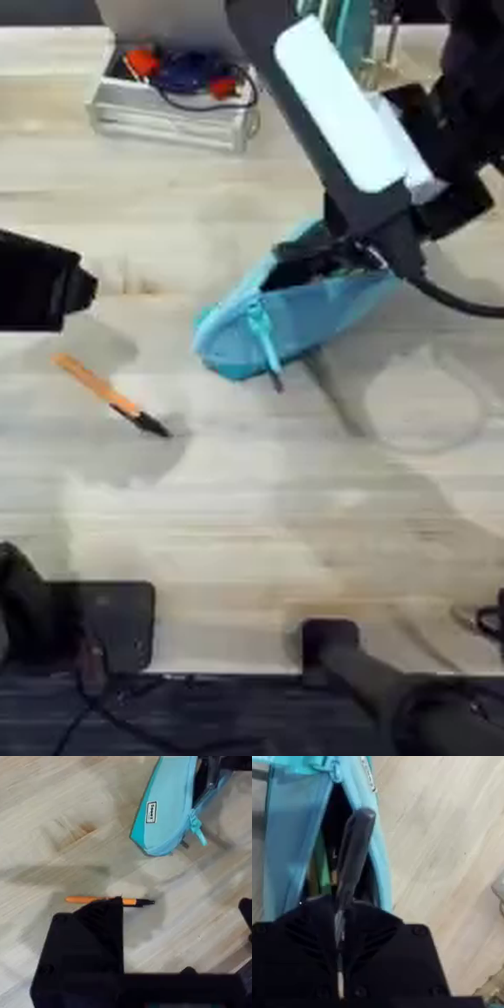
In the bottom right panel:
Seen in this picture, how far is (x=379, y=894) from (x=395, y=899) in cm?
11.2

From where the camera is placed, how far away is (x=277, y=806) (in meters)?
0.23

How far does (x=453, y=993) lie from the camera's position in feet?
1.35

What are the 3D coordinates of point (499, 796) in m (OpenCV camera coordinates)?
(0.131, -0.094, 0.365)

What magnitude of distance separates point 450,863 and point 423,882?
0.04 metres

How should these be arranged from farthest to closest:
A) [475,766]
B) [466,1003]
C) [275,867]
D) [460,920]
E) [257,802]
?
[460,920], [475,766], [257,802], [275,867], [466,1003]

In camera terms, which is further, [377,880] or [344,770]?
[377,880]

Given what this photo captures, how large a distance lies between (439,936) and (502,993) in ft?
0.37

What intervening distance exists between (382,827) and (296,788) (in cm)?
12.2

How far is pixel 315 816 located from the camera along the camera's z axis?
0.677ft

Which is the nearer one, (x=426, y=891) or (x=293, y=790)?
(x=293, y=790)

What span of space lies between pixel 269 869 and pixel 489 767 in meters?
0.26

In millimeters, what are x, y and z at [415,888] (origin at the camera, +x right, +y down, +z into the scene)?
(40, 7, 351)

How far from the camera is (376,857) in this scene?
22.5 centimetres

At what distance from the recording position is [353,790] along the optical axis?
21.1 centimetres

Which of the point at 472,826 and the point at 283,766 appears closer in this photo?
the point at 283,766

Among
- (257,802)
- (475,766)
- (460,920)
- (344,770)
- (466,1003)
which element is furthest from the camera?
(460,920)

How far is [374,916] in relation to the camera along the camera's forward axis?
161 millimetres

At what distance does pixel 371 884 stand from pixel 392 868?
105 mm

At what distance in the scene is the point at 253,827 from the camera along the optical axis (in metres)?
0.27

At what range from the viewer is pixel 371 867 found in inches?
8.96

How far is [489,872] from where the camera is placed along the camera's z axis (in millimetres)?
386

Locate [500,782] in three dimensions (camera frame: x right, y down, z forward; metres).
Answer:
(0.131, -0.108, 0.361)
